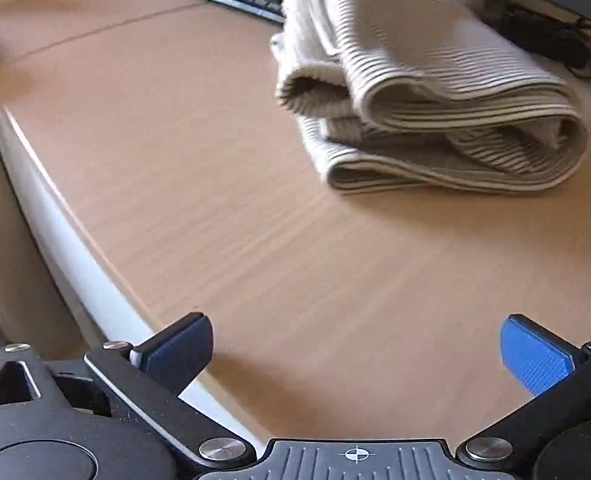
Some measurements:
what depth is the striped garment at (433,94) at
Measure in cm. Return JSON.
=> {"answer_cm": 19.9}
How far away from the viewer does the desk at (233,202) sit? Measure in cm. Return JSON.
=> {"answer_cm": 21.5}
How long would a straight line from pixel (202,215) to pixel (306,78) be? Measure in cm. Return JSON.
=> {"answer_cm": 8.8}
